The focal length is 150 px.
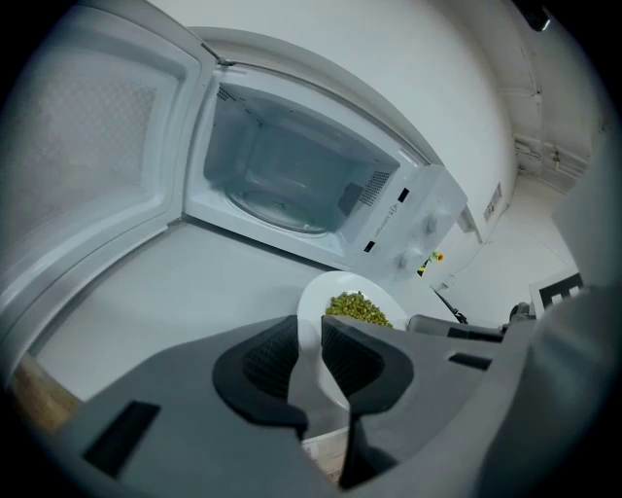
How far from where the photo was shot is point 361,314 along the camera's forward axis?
13.8 centimetres

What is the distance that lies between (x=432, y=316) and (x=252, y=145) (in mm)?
701

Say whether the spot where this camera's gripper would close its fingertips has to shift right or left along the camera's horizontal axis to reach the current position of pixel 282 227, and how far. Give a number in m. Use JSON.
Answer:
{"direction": "left", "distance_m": 0.054}

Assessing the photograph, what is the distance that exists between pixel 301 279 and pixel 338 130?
0.750 ft

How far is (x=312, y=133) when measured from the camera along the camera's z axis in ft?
1.05

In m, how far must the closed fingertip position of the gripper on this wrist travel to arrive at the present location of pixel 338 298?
0.04

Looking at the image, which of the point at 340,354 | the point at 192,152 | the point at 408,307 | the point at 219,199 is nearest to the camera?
the point at 340,354

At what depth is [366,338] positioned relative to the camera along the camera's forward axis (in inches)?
2.67

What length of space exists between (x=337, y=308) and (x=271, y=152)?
0.44m

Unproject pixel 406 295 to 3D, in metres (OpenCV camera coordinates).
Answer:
(0.267, 0.134, 0.353)

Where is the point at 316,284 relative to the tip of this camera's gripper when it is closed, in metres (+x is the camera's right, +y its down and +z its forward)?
(-0.002, -0.017, 0.027)

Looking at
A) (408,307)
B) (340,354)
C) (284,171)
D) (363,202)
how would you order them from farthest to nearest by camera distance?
(284,171)
(408,307)
(363,202)
(340,354)

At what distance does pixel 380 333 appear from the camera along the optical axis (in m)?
0.07

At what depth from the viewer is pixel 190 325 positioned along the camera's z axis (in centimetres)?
10.7

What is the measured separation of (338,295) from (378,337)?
78mm

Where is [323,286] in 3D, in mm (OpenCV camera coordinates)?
(13, 39, 140)

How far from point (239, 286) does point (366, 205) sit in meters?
0.24

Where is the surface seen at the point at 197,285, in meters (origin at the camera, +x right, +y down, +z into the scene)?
(-0.129, 0.045, 0.142)

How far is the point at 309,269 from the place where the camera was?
265mm

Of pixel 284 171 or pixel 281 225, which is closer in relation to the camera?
pixel 281 225

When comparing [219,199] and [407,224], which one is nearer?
[407,224]

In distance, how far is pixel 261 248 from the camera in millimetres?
254

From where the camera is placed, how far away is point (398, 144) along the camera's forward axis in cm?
16.4

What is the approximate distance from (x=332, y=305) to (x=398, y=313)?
8.8 cm

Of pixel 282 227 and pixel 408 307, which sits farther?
pixel 408 307

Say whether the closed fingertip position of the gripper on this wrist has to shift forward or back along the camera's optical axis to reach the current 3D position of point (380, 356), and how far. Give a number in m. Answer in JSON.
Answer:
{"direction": "back", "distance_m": 0.059}

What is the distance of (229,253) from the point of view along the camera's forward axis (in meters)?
0.21
